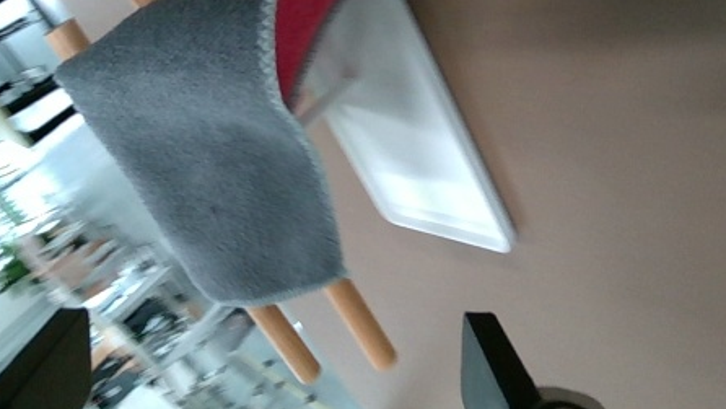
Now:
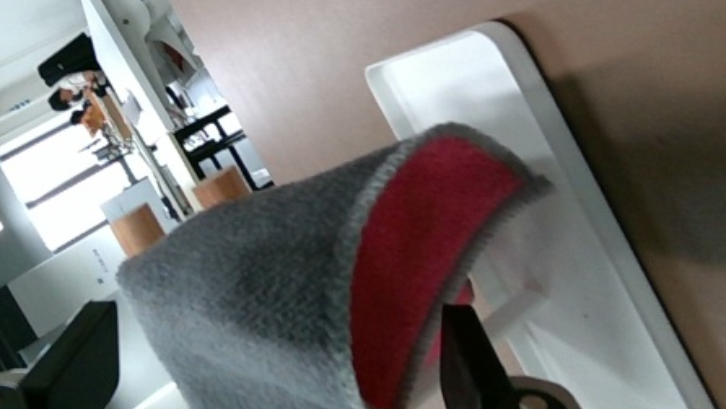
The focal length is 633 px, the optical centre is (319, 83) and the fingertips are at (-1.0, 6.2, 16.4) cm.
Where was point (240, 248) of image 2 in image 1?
[187, 19]
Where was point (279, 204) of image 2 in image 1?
out of view
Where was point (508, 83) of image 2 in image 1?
out of view
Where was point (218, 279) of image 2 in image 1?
[172, 43]
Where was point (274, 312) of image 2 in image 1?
[219, 54]
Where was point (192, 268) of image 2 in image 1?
[146, 42]
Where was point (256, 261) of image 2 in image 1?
[202, 24]
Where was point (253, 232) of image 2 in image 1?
[196, 7]
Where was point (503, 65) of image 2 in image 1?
out of view
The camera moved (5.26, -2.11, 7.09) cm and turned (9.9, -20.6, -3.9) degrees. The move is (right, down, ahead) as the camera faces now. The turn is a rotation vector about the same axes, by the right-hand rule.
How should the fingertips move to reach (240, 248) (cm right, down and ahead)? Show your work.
Match in image 1: (187, 19)
Lens distortion: small
Corrected for the turn = (187, 19) rotated by (-9.9, 20.6, 3.9) degrees = (419, 129)
Shift in x = 419 - 240 = 179 px
Pixels from centre = 419 - 319 = 100 px
Depth = (focal length × move right - pixels from centre × move ahead) / shift = (633 × 5.26 - 100 × 7.09) / 179 = (3329.58 - 709) / 179 = 2620.58 / 179 = 14.6 cm
Right of the camera = (x - centre x) × depth / focal length = (240 - 319) × 14.6 / 633 = -1.8 cm
Down from the camera = (y - centre y) × depth / focal length = (248 - 83) × 14.6 / 633 = 3.8 cm
Offset = (right, down, depth) - fingertips = (-1.8, 3.8, 14.6) - (-1.0, 6.2, 16.4) = (-0.8, -2.4, -1.8) cm
Between the fingers? no
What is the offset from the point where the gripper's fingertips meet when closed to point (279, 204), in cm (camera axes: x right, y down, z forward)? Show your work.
Match in image 1: out of view, so can't triangulate
Depth by eye ≈ 15.4 cm
Right of the camera = (x - centre x) × depth / focal length = (279 - 319) × 15.4 / 633 = -1.0 cm
Down from the camera = (y - centre y) × depth / focal length = (204 - 83) × 15.4 / 633 = 2.9 cm
Offset = (right, down, depth) - fingertips = (-1.0, 2.9, 15.4) - (-1.0, 6.2, 16.4) = (0.0, -3.3, -1.0) cm
Between the fingers? no
